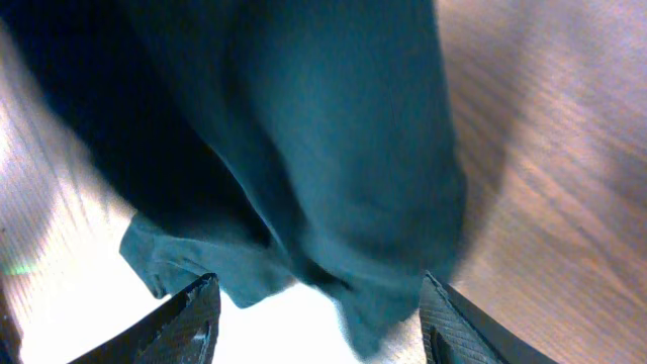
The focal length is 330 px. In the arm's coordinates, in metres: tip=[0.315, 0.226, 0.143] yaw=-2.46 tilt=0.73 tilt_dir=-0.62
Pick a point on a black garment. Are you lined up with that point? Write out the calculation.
Black garment: at (304, 187)
Where the gripper would land if lowered vertically: (370, 282)
Error right in the picture ≈ -0.049 m
Error up in the picture ≈ 0.073 m
Picture right, in the arm's axes = (cos(yaw), sin(yaw)) = (cos(-2.46), sin(-2.46)) = (-0.777, -0.630)
Picture up, in the arm's axes = (-sin(yaw), cos(yaw)) = (0.630, -0.777)
Move = error right × picture right + error up × picture up = -0.049 × (-0.777, -0.630) + 0.073 × (0.630, -0.777) = (0.084, -0.026) m
Target = tip + move = (0.315, 0.226) + (0.084, -0.026) = (0.399, 0.200) m
Distance to move = √(0.084² + (-0.026)²) = 0.088 m
Lined up (within 0.02 m)? 0.088 ≥ 0.02, so no
